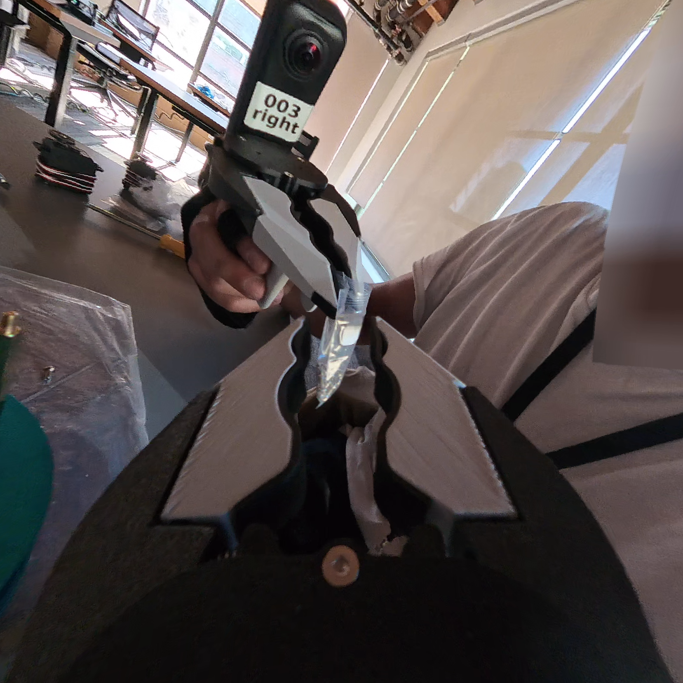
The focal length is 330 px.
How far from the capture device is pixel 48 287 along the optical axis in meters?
0.24

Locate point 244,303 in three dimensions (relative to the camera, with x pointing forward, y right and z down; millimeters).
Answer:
(247, -71, -27)

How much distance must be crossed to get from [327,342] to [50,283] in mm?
229

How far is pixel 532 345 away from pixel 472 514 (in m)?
0.26

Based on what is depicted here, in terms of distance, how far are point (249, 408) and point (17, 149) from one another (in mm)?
486

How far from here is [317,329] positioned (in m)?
0.38

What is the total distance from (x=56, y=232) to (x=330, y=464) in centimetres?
37.4

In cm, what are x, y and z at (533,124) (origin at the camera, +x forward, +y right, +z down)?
(240.9, 137.6, -154.2)

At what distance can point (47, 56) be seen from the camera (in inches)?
151.23

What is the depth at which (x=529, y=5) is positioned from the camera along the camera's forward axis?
107.03 inches

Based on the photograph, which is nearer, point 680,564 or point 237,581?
point 237,581

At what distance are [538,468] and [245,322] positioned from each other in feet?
0.83

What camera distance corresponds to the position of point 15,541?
0.10 meters

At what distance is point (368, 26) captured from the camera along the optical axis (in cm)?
492.6

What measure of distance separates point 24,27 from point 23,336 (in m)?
2.36

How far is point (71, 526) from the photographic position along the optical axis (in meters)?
0.14

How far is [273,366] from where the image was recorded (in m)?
0.10

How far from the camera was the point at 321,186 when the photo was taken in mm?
228

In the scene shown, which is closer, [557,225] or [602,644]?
[602,644]

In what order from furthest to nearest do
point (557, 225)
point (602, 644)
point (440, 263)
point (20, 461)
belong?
point (440, 263) > point (557, 225) > point (20, 461) > point (602, 644)

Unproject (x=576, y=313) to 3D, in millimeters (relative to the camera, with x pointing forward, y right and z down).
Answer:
(273, 195, -22)

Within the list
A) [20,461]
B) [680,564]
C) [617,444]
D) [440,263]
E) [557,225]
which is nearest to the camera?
[20,461]
